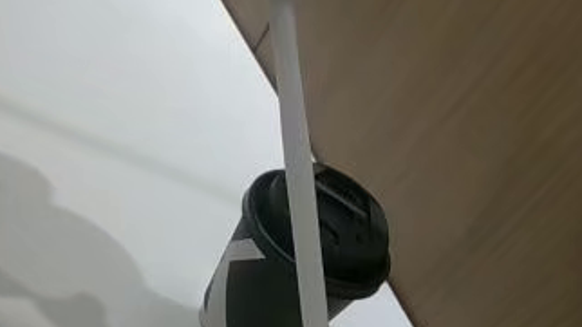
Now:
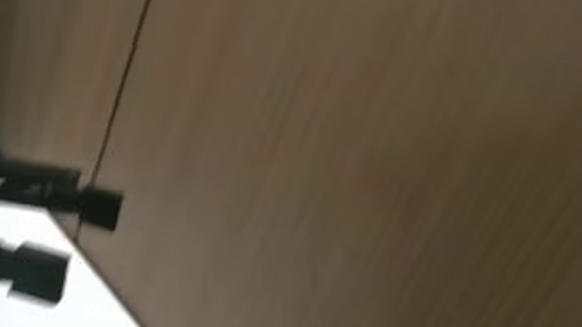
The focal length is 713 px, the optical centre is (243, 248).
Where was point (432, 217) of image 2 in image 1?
out of view
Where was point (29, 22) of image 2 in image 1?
out of view
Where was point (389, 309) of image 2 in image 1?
out of view
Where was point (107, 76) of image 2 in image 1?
out of view
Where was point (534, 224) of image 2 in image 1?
out of view
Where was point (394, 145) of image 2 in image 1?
out of view
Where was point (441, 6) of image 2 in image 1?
out of view
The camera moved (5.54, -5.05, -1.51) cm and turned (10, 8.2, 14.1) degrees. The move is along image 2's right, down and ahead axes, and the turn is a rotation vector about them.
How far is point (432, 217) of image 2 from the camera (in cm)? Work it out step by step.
In image 1: out of view, so can't triangulate
Depth by eye ≈ 43.5 cm
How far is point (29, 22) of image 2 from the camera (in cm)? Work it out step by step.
In image 1: out of view, so can't triangulate
Depth by eye ≈ 81.8 cm
